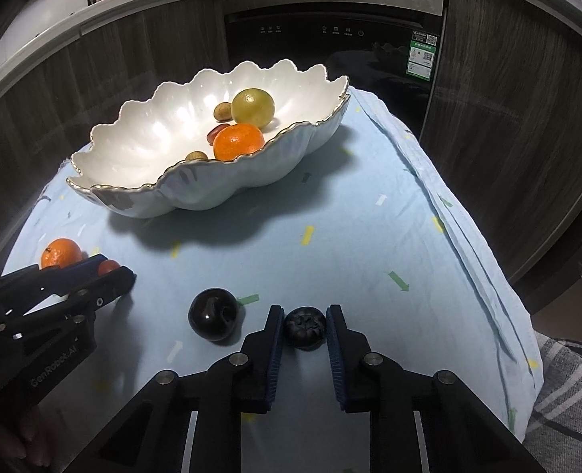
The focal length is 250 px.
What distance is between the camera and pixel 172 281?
147 millimetres

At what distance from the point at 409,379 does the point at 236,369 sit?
0.057m

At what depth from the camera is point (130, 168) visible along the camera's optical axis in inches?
8.87

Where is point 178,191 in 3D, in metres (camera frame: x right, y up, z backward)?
(-0.063, 0.025, -0.126)

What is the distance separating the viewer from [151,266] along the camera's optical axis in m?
0.156

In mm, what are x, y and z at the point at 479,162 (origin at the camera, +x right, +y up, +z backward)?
(319, 131, -317)

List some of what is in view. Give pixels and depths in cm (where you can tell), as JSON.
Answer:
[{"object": "light blue cloth", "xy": [360, 250], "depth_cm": 15.1}, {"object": "dark blueberry", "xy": [303, 327], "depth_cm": 11.2}, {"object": "dark plum", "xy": [214, 319], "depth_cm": 11.0}, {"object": "checked fabric", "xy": [568, 390]}]

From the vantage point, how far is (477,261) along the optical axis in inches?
5.20

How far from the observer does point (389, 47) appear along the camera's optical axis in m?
0.305

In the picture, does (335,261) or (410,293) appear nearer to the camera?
(410,293)

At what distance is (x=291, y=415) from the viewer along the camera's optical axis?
94 mm

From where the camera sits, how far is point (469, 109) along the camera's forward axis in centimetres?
27.6

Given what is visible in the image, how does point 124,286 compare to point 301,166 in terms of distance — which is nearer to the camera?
point 124,286

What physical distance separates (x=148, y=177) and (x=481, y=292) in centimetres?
30.3

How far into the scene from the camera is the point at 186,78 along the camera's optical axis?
0.578 metres

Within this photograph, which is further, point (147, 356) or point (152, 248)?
point (152, 248)

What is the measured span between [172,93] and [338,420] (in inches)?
15.44

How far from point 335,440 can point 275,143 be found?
153 millimetres
